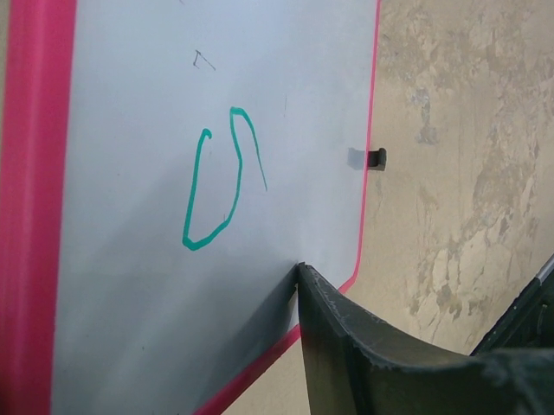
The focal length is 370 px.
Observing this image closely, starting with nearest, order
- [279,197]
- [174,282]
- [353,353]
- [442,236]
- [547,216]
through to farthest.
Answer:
[353,353]
[174,282]
[279,197]
[442,236]
[547,216]

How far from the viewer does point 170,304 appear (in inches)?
3.73

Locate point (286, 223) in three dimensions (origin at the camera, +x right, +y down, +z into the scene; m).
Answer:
(0.004, 0.006, 0.149)

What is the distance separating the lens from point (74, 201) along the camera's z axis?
0.220 ft

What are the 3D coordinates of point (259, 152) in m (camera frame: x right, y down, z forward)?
(-0.006, -0.019, 0.127)

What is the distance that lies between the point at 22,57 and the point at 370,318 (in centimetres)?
9.0

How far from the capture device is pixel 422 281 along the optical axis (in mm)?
379

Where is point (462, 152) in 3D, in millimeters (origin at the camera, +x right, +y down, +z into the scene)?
(196, -58, 405)

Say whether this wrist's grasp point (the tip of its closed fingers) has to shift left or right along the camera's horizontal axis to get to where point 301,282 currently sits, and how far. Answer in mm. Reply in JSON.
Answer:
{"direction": "right", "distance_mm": 26}

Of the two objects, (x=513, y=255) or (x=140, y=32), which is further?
(x=513, y=255)

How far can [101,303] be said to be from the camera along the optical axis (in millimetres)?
74

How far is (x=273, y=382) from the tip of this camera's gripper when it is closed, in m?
0.182

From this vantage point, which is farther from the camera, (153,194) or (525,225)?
(525,225)

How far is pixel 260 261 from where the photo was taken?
13.3 centimetres

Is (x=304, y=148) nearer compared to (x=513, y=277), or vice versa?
(x=304, y=148)

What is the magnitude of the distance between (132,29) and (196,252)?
57 mm

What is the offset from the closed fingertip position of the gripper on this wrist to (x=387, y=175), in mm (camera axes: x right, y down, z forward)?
(118, -54, 200)

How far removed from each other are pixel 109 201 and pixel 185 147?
0.027 metres

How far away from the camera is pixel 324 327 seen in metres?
0.095

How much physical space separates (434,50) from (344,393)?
0.383 m

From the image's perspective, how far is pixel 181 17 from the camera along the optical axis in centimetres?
9.0

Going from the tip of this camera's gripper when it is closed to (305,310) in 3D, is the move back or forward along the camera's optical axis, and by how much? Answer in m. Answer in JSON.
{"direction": "back", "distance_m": 0.023}

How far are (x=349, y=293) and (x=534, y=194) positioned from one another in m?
0.318

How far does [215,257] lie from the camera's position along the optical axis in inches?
4.35

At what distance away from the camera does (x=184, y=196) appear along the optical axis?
0.097 metres

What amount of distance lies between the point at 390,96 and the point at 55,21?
12.86 inches

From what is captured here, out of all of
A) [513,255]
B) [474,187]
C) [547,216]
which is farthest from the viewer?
[547,216]
